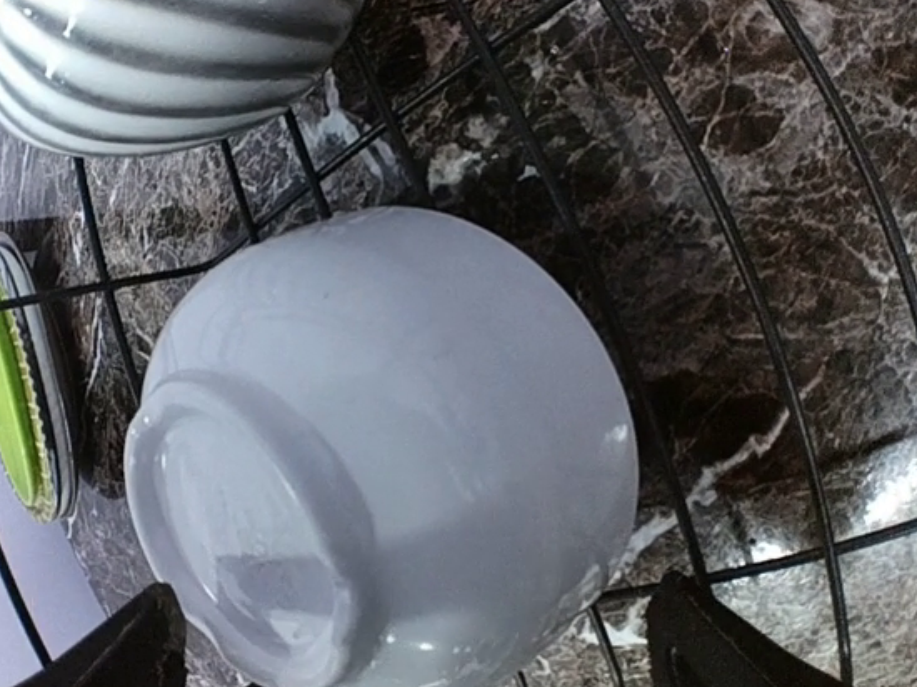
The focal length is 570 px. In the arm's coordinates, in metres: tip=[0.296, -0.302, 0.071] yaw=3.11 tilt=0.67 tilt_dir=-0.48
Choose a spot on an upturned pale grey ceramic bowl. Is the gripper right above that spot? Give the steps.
Upturned pale grey ceramic bowl: pixel (385, 462)
Going straight down, the gripper lands at: (418, 617)
Gap right in the picture ≈ 0.004 m
Gap up in the picture ≈ 0.037 m
Picture right, in the arm's axes = (cos(yaw), sin(yaw)) = (cos(3.11), sin(3.11)) = (-1.000, 0.032)
Picture up, in the arm's axes = (-sin(yaw), cos(yaw)) = (-0.032, -1.000)
Move = gap right × picture right + gap up × picture up = 0.004 × (-1.000, 0.032) + 0.037 × (-0.032, -1.000) = (-0.005, -0.037) m
Target = tip + move = (0.296, -0.302) + (-0.005, -0.037) = (0.291, -0.339) m
Length of the move = √((-0.005)² + (-0.037)²) = 0.037 m
Lined up (within 0.02 m)? 0.037 ≥ 0.02, so no
